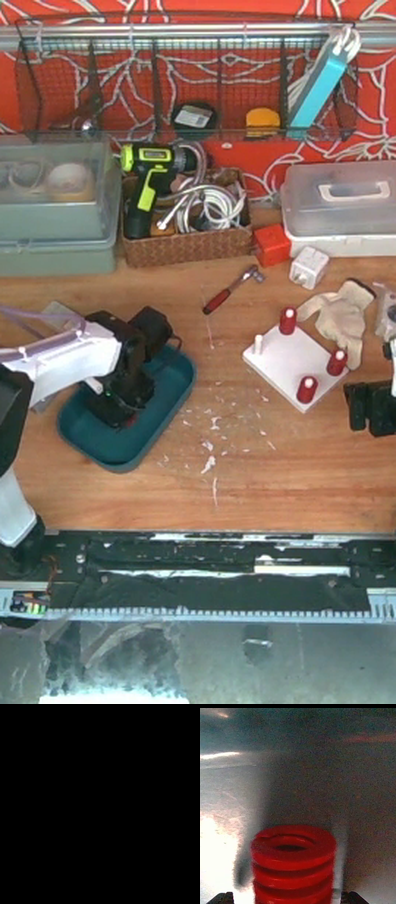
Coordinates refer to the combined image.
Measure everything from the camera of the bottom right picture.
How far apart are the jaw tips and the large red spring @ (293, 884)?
2.6 cm
